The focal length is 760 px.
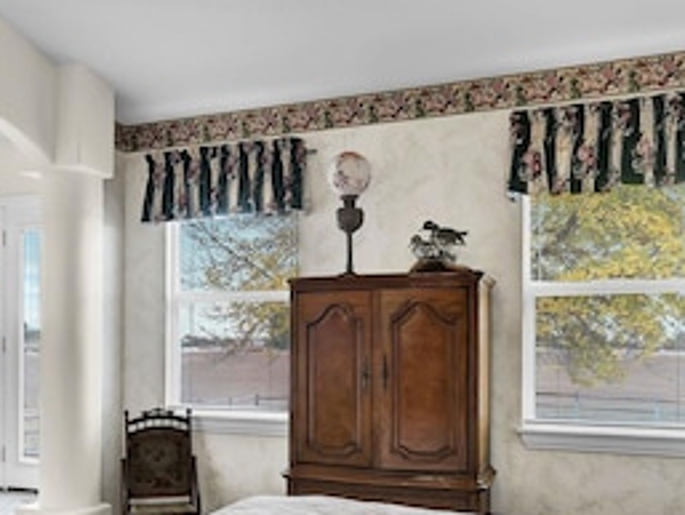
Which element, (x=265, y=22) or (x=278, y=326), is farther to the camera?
(x=278, y=326)

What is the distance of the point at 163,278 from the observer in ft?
14.5

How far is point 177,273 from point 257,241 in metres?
0.55

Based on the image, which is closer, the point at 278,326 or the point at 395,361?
the point at 395,361

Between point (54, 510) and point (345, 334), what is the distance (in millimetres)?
1886

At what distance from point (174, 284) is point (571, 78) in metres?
2.43

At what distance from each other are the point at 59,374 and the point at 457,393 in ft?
6.93

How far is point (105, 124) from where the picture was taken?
13.7ft

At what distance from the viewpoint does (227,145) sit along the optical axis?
431cm

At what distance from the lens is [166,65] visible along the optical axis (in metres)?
4.00

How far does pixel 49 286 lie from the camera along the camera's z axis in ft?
13.1

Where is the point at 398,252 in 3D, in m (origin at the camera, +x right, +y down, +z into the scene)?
(0.27, -0.02, 3.97)

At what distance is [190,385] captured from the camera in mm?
4424

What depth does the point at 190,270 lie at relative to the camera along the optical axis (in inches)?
176

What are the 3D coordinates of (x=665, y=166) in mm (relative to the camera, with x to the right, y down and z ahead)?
(1432, -395, 3580)

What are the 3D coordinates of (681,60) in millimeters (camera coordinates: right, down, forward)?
(1511, -878, 3639)

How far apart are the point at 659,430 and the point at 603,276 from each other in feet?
2.50

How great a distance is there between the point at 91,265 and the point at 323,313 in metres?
1.41

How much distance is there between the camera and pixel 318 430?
3563 millimetres

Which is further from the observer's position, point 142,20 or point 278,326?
point 278,326

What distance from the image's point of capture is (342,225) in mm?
3818
